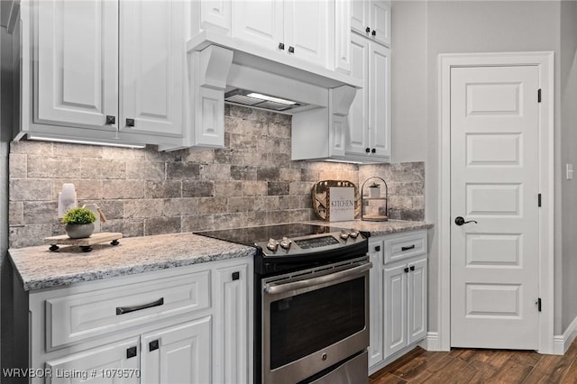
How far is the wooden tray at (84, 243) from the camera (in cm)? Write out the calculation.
Endpoints: (45, 242), (122, 237)
True size ~ 34.6 cm
Apparent size = sqrt((122 - 45)**2 + (242 - 237)**2) = 77 px
Focal length ~ 370 px
Depth = focal length * true size / apparent size = 370 * 34.6 / 77 = 166.3 cm
